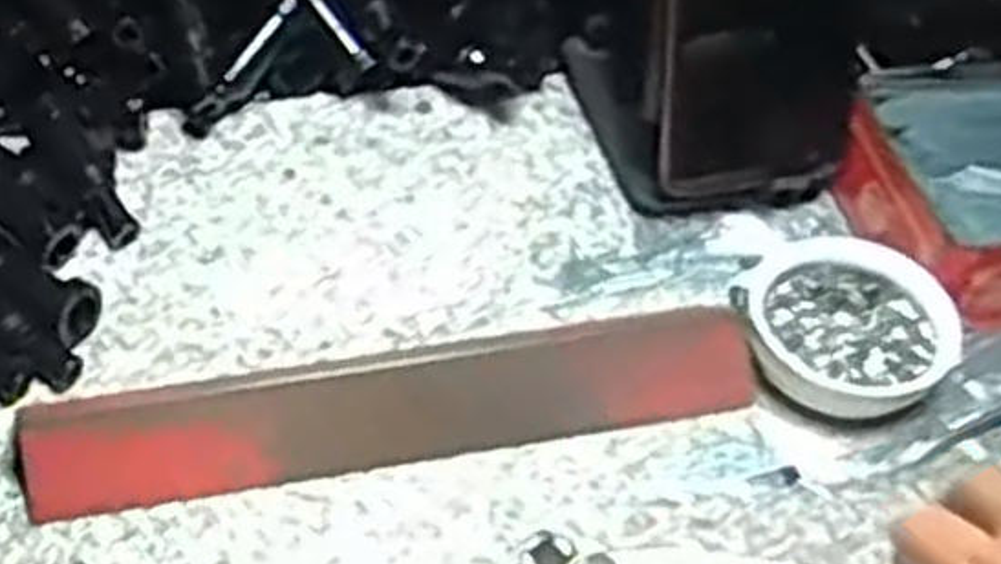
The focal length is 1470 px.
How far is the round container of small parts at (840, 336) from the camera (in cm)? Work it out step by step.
Endpoints: (740, 325), (963, 325)
True size ≈ 8.2 cm
Apparent size = 963 − 740 = 223 px
Distance = focal length × true size / apparent size = 1470 × 8.2 / 223 = 54.1 cm
